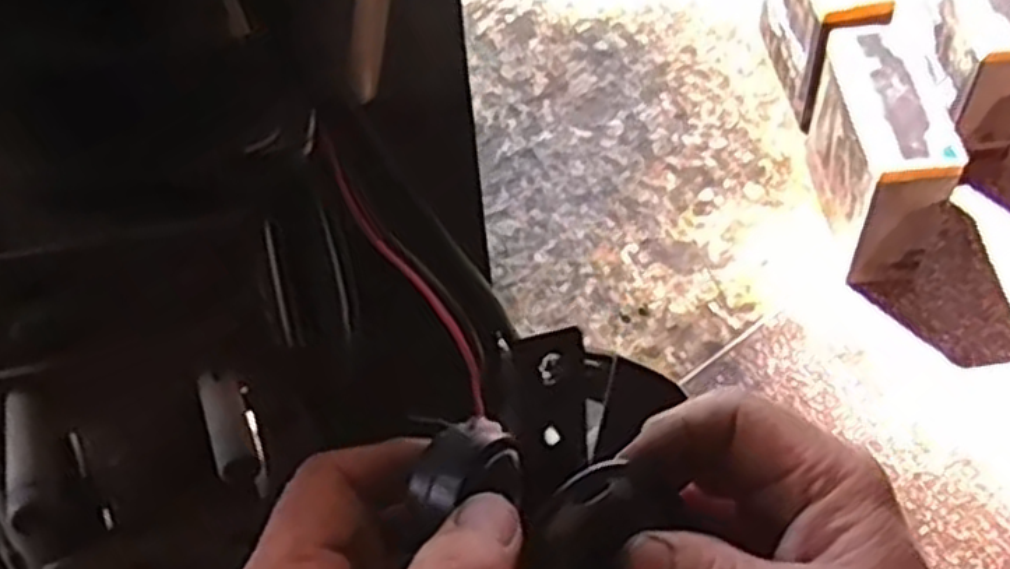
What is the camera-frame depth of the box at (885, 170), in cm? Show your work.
Edge pixels: (831, 32), (916, 266)
True span across the line of sight ≈ 24.3 cm
Apparent span = √((916 − 831)² + (266 − 32)²) = 249 px
Focal length ≈ 980 px
Depth = focal length × true span ÷ apparent span = 980 × 24.3 ÷ 249 = 95.6 cm
